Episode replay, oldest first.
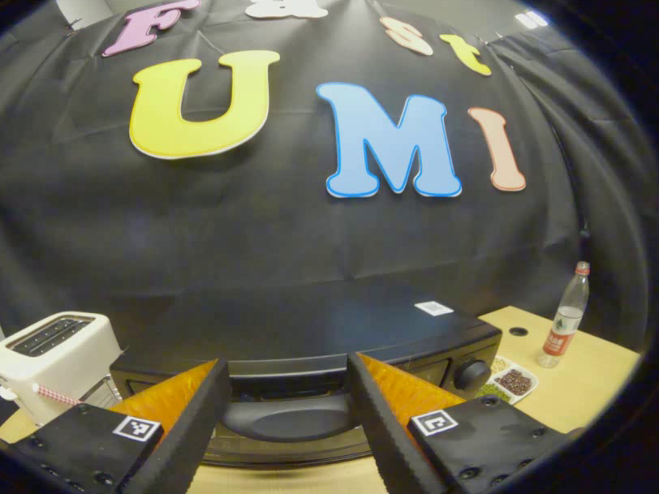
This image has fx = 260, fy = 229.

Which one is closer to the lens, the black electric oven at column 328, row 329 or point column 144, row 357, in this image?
point column 144, row 357
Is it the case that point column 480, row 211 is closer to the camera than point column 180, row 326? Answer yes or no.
no
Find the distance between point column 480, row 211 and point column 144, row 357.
approx. 0.779 m
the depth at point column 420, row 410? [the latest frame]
approx. 0.082 m
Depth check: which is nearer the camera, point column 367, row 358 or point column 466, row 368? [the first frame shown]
point column 367, row 358
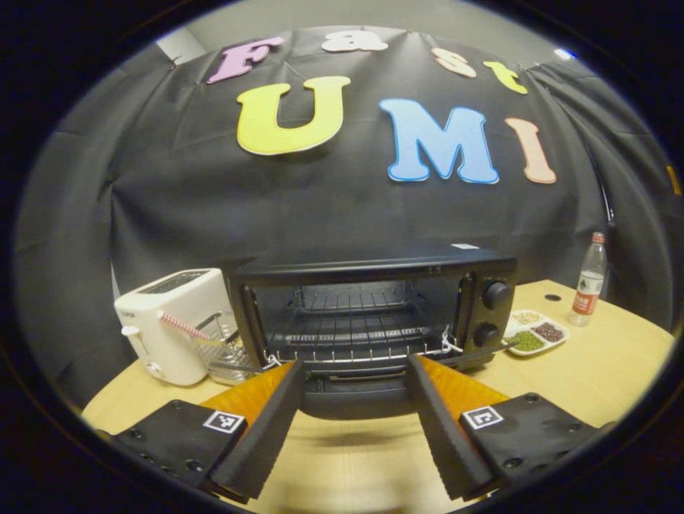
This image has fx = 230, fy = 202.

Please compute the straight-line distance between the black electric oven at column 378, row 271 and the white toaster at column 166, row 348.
approx. 0.334 m
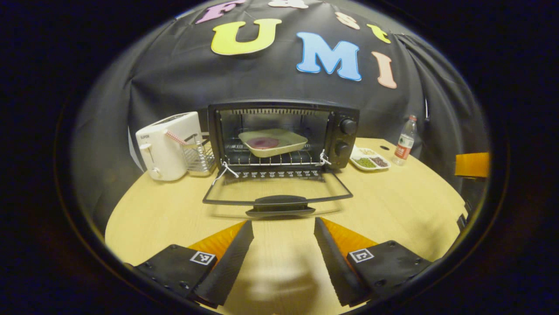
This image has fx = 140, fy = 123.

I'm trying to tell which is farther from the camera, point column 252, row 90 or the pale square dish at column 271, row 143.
point column 252, row 90
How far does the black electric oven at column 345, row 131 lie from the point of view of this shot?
approx. 0.309 m
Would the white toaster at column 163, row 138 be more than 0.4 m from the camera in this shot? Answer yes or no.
no
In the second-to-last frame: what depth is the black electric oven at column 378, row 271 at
approx. 0.240 m
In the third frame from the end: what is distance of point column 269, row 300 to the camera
approx. 0.340 m
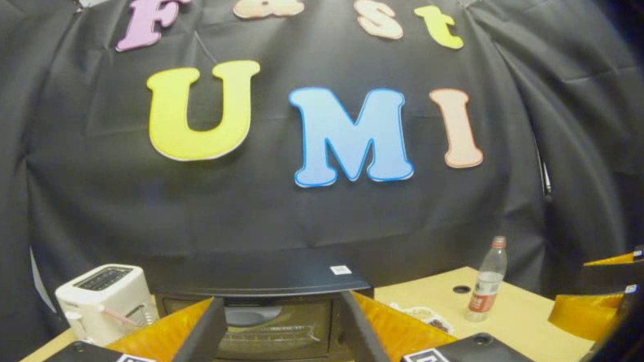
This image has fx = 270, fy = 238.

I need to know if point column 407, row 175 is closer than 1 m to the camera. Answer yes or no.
yes
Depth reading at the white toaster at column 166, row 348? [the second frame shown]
approx. 0.241 m
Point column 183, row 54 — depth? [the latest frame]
approx. 0.710 m
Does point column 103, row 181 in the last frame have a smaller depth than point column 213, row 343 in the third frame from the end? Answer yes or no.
no
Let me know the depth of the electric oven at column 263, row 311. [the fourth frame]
approx. 0.327 m
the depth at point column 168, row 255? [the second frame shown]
approx. 0.560 m
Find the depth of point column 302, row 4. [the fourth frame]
approx. 0.845 m
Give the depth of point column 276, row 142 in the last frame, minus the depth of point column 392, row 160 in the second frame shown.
0.189 m
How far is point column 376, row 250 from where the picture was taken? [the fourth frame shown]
approx. 0.778 m
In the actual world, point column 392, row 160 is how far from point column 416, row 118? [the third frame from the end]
approx. 0.204 m
